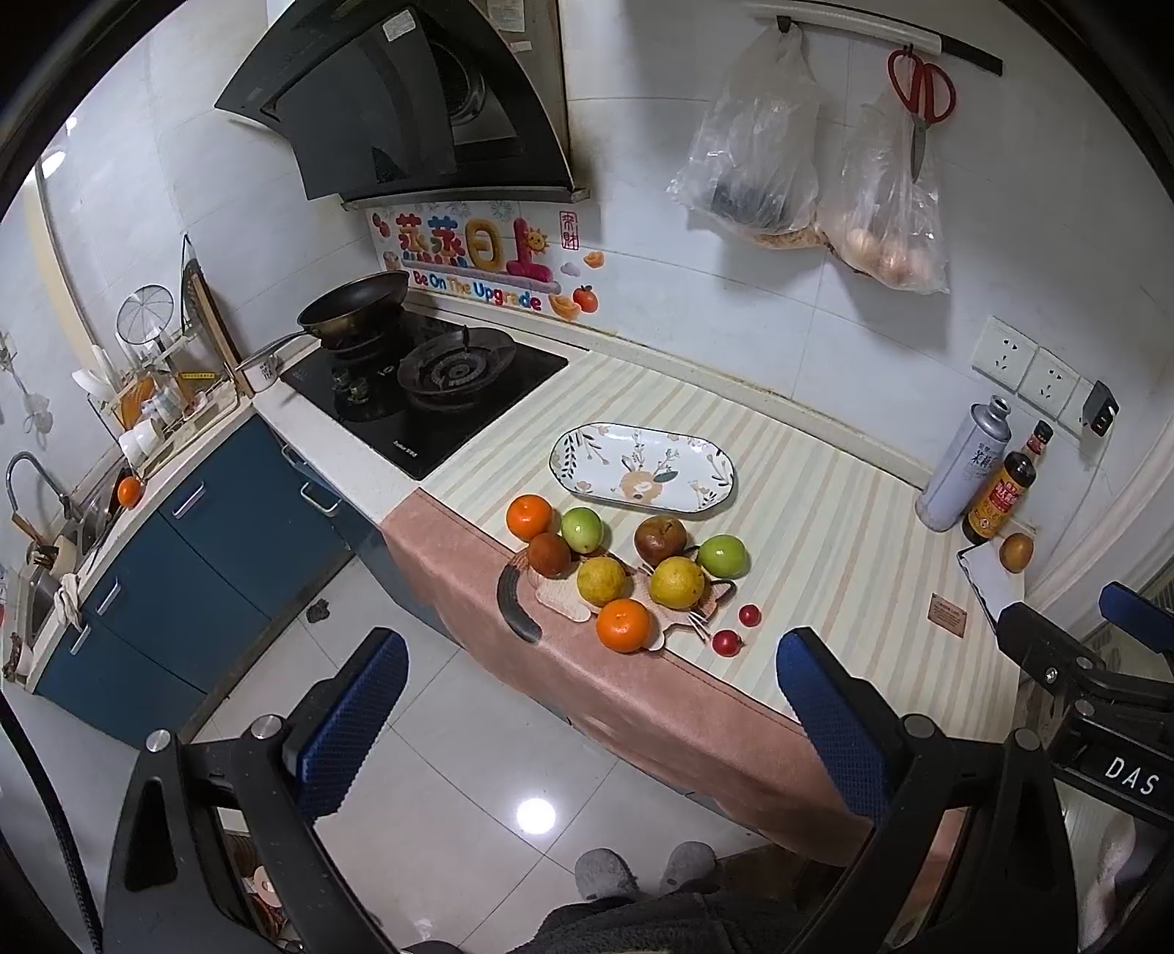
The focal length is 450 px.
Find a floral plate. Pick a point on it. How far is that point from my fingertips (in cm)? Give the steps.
Where the fingertips would meet: pixel (589, 616), depth ≈ 13.1 cm
Floral plate: pixel (629, 465), depth ≈ 69.2 cm
Ahead = object depth - fingertip depth = 69.2 - 13.1 = 56.1 cm
Right of the fingertips ≈ 6.1 cm
Down from the fingertips ≈ -8.6 cm
Total distance = √(ahead² + right² + down²) = √(56.1² + 6.1² + (-8.6)²) = 57.1 cm
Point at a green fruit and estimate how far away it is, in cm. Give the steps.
Location: (723, 555)
Edge pixels: (709, 572), (740, 540)
Size in pixels = √((740 - 709)² + (572 - 540)²) = 45 px
Physical size ≈ 5.6 cm
Distance = focal length × physical size / size in pixels = 450 × 5.6 / 45 = 56.0 cm
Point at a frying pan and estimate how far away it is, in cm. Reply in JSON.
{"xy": [332, 323], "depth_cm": 85.7}
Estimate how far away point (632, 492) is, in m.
0.656
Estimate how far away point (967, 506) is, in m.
0.582
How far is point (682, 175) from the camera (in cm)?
44.4
